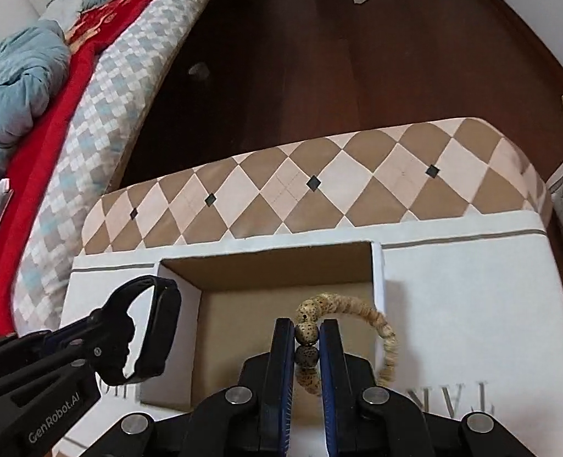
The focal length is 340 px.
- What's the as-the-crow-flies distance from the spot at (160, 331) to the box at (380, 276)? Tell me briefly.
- Close to 5.4 in.
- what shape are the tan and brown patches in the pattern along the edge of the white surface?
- diamond shaped
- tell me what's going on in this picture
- a black robot gripper is holding a beaded loop over an open box on a white surface with a patterned edge, with some bedding off to the left.
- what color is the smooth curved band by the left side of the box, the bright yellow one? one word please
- black
